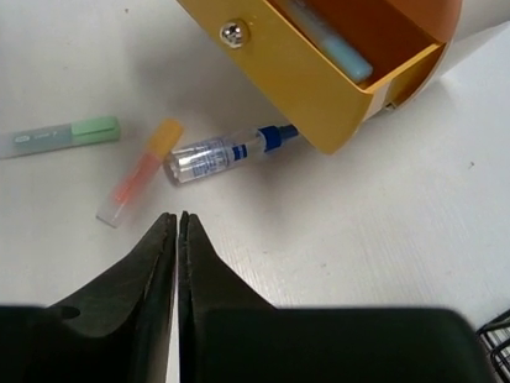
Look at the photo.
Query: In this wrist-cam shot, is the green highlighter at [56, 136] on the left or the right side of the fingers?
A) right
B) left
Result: B
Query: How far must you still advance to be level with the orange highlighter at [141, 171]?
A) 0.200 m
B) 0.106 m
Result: A
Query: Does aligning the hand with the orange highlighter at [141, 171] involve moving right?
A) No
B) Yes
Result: A
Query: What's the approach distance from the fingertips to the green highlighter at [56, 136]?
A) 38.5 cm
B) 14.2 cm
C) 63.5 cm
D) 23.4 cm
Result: D
